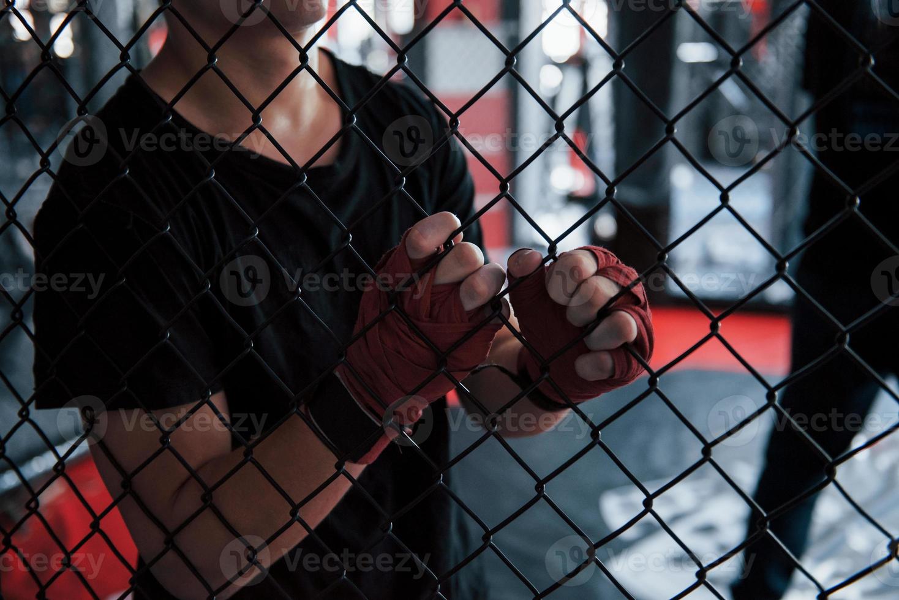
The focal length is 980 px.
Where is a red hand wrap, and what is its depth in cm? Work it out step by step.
Pixel: (407, 348)
Endpoints: (364, 460), (432, 273)
Size in pixels = √((432 − 364)² + (460 − 273)²) = 199 px
True size ≈ 16.0 cm
Depth = focal length × true size / size in pixels = 980 × 16.0 / 199 = 78.8 cm
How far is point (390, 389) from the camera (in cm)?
80.8
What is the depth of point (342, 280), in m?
1.032
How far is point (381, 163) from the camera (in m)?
1.085
